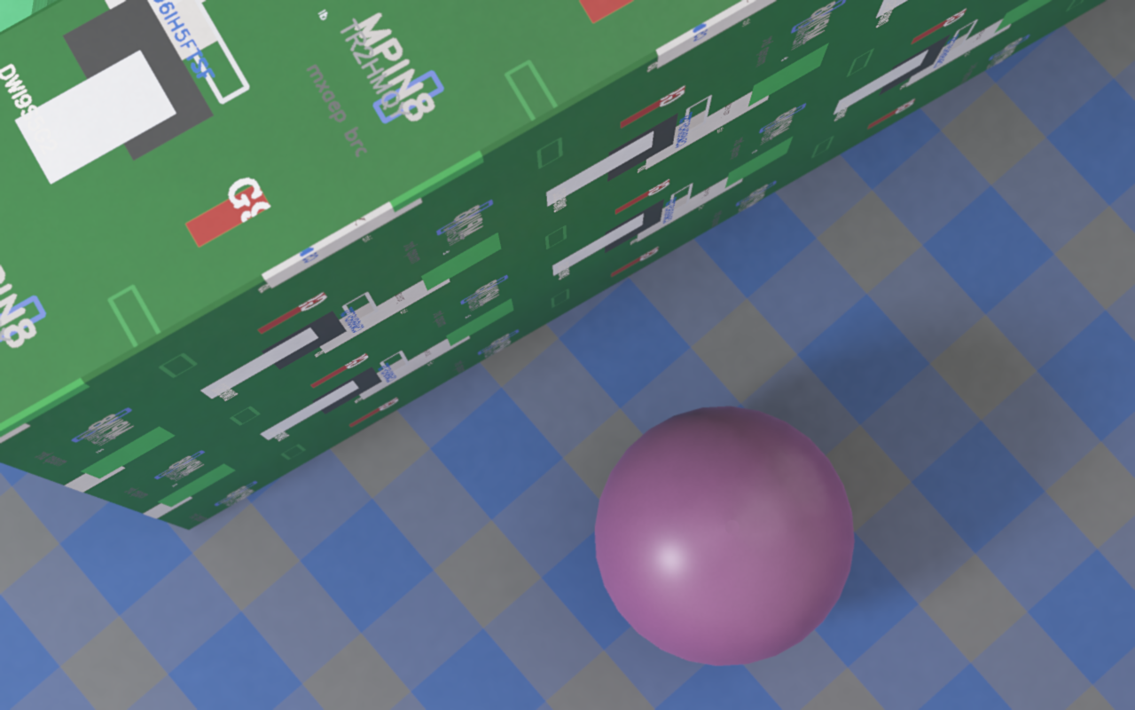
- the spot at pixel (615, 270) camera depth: 0.495 m.
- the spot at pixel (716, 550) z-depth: 0.449 m.
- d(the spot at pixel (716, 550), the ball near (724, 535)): 0.004 m.
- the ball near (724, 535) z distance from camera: 0.449 m.
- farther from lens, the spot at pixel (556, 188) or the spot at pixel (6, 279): The spot at pixel (556, 188).
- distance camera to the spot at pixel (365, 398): 0.472 m.
